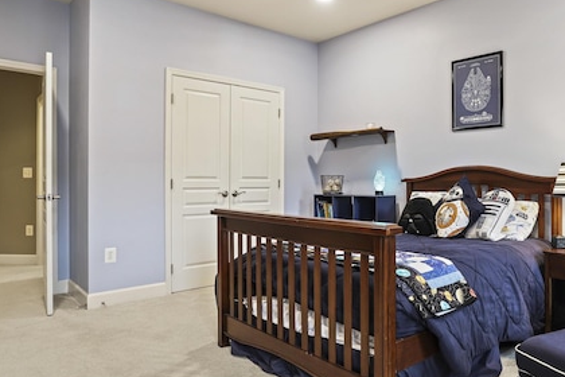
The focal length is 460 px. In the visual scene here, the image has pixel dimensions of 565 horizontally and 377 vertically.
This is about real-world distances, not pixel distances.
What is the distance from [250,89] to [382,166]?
1574mm

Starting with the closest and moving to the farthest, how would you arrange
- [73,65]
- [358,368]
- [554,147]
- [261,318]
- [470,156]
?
[358,368], [261,318], [554,147], [470,156], [73,65]

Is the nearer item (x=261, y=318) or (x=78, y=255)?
(x=261, y=318)

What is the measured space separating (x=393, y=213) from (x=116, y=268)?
2521mm

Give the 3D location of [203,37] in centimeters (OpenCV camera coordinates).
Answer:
(-73, -143, 457)

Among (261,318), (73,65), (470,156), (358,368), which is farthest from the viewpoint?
(73,65)

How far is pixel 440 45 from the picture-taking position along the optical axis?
400cm

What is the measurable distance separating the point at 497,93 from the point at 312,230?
232 centimetres

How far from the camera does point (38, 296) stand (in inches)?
174

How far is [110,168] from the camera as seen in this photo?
13.3 feet

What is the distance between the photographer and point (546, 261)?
2710mm

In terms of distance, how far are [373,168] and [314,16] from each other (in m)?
1.60

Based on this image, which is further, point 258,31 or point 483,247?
point 258,31

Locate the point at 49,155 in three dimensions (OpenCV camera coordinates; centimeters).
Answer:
(-177, -25, 381)

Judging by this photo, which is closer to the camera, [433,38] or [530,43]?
[530,43]

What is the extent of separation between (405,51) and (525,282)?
8.45ft

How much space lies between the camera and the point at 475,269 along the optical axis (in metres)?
2.28

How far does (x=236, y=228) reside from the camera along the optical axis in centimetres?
282

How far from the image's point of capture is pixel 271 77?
16.5ft

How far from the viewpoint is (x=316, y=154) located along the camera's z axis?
5.40 m

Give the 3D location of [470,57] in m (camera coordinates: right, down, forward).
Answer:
(1.58, -1.10, 3.75)

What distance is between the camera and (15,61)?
434 centimetres

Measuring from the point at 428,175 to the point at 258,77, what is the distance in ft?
6.78
